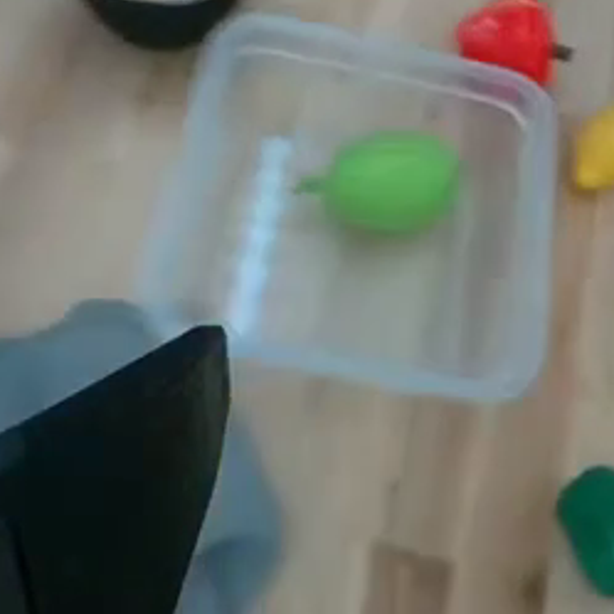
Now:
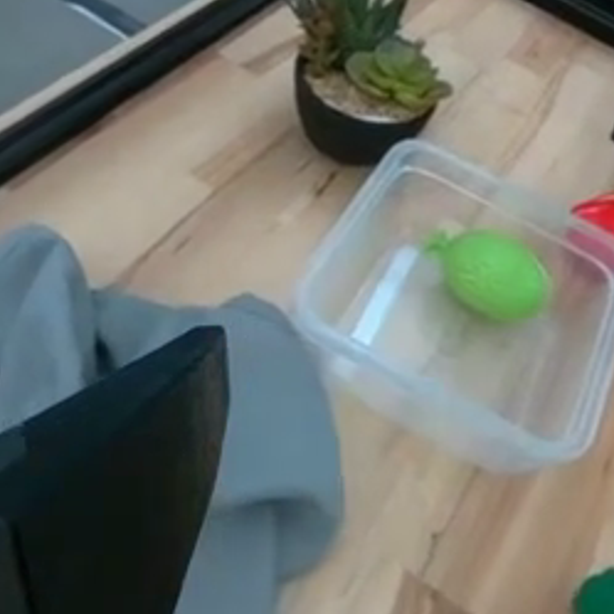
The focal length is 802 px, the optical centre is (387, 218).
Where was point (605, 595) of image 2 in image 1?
[588, 506]
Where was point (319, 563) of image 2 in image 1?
[271, 572]
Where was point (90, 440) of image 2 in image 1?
on the gripper
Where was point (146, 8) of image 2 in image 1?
out of view
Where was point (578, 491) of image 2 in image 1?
[535, 377]
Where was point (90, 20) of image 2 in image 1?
out of view
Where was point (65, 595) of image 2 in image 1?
on the gripper
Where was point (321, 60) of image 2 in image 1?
out of view
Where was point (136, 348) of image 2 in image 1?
out of view
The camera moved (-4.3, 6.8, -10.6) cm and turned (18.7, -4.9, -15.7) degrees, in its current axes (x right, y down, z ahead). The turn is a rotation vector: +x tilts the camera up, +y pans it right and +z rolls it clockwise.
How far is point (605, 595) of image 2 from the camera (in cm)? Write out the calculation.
Same point in image 1: (588, 506)
Lens distortion: small
With the camera's turn undone = (588, 506) rotated by (-18.7, 4.9, 15.7) degrees = (566, 935)
Disparity in y = 935 - 595 = 340 px
Pixels from centre = 935 - 218 = 717 px
Depth = (focal length × move down - pixels from centre × move ahead) / disparity = (802 × 6.8 - 717 × (-10.6)) / 340 = (5453.6 - (-7600.2)) / 340 = 13053.8 / 340 = 38.4 cm
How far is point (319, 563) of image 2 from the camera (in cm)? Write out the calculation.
Same point in image 1: (271, 572)
Lens distortion: small
With the camera's turn undone = (271, 572) rotated by (-18.7, 4.9, 15.7) degrees = (171, 890)
Disparity in y = 890 - 563 = 327 px
Pixels from centre = 890 - 218 = 672 px
Depth = (focal length × move down - pixels from centre × move ahead) / disparity = (802 × 6.8 - 672 × (-10.6)) / 327 = (5453.6 - (-7123.2)) / 327 = 12576.8 / 327 = 38.5 cm
